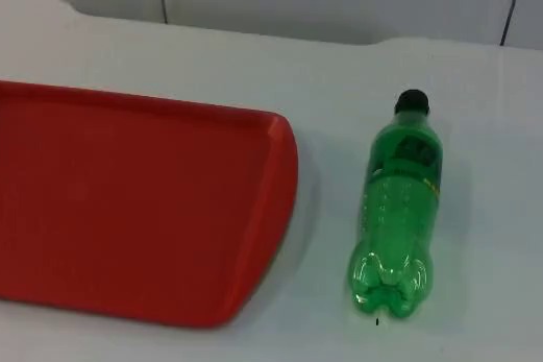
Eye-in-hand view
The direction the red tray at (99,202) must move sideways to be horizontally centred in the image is right.
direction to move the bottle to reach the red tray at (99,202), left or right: left
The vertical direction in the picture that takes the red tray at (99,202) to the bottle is down.
